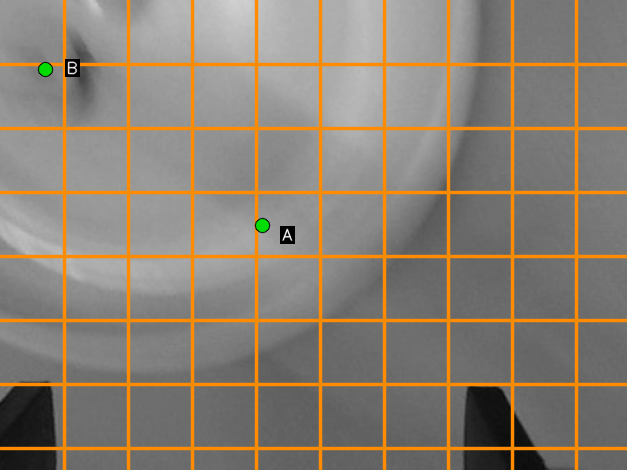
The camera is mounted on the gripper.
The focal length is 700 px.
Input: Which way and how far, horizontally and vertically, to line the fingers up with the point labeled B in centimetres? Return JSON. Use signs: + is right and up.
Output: {"right_cm": -6.8, "up_cm": 8.6}
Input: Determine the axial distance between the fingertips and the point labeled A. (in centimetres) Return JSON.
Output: {"answer_cm": 5.2}
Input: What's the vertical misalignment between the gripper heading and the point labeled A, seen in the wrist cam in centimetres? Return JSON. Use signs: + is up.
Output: {"up_cm": 3.8}
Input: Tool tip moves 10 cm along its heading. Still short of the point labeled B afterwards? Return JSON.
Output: {"answer": false}
